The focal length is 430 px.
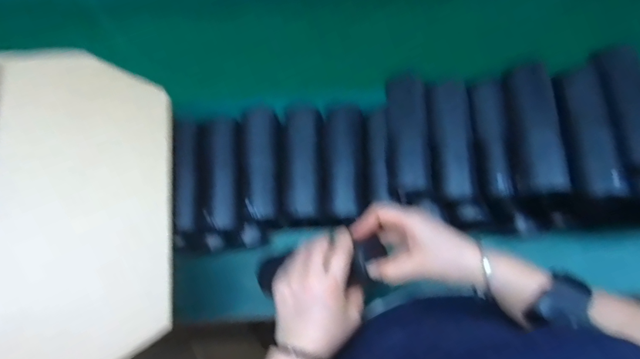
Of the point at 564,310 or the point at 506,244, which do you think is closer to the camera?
the point at 564,310

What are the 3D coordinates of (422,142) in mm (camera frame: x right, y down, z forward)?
(129, -46, 545)

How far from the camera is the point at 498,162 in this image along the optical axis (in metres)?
0.530

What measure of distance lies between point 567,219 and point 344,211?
31.8 cm

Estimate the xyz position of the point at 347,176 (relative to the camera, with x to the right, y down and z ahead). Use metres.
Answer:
(0.037, -0.005, 0.585)

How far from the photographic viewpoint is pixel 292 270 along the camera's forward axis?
448 millimetres

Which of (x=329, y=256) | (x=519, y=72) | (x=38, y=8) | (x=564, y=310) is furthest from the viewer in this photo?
(x=38, y=8)

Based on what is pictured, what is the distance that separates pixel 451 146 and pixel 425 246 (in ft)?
0.534

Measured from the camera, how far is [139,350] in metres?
0.422

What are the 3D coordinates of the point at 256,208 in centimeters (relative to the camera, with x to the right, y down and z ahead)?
(-8.3, 3.8, 56.7)

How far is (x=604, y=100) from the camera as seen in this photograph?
51.2cm

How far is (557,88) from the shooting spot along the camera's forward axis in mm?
513

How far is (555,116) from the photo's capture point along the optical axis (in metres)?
0.500

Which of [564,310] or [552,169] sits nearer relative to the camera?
[564,310]

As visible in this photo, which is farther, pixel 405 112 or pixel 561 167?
pixel 405 112

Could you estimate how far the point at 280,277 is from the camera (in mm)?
450

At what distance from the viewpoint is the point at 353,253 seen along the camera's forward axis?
0.458m

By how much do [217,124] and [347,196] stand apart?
214 millimetres

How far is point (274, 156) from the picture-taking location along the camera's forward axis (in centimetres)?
60.2

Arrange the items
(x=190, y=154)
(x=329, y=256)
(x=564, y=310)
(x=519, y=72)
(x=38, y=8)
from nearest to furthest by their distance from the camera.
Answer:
1. (x=564, y=310)
2. (x=329, y=256)
3. (x=519, y=72)
4. (x=190, y=154)
5. (x=38, y=8)

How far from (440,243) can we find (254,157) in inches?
11.37

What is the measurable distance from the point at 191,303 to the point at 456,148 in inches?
16.71

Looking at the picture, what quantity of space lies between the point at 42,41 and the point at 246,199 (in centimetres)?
58.7
